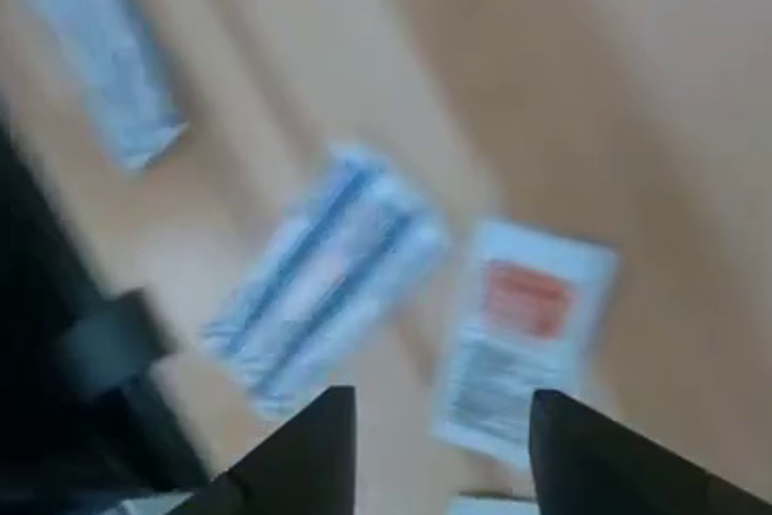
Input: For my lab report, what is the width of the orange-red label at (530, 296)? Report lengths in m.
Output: Around 0.019m across.
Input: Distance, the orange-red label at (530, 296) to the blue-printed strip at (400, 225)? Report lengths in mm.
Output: It's about 36mm.
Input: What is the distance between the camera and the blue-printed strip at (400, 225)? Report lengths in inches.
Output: I'd estimate 6.6in.
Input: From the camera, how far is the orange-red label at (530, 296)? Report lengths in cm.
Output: Depth: 15.7cm.
